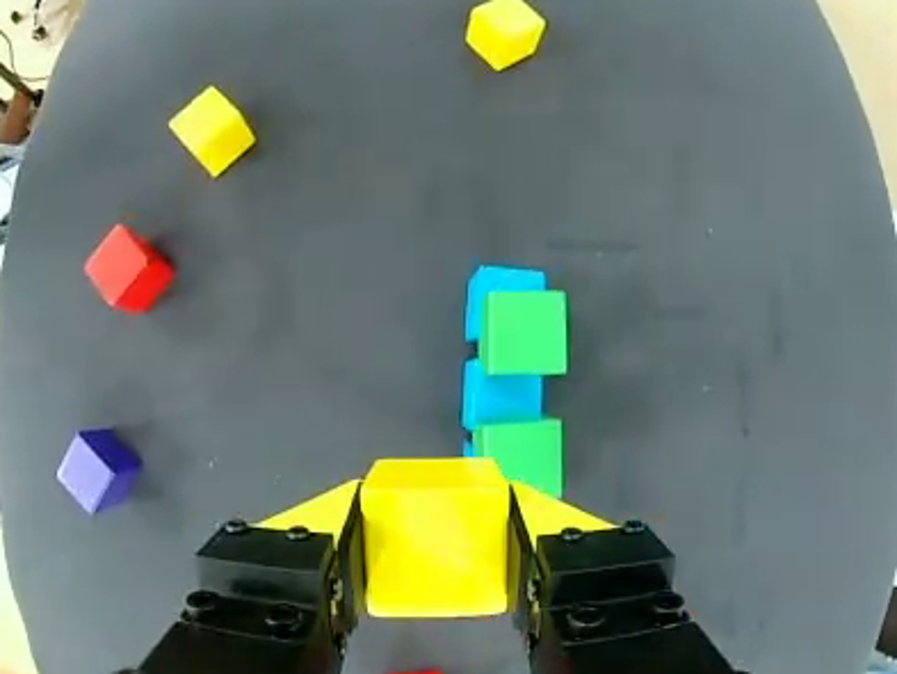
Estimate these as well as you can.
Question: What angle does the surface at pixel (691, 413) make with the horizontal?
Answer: roughly 0°

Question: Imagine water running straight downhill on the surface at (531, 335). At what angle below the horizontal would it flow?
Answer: roughly 1°

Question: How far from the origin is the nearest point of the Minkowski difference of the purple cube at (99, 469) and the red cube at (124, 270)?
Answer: roughly 6.3cm

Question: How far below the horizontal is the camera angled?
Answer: roughly 83°

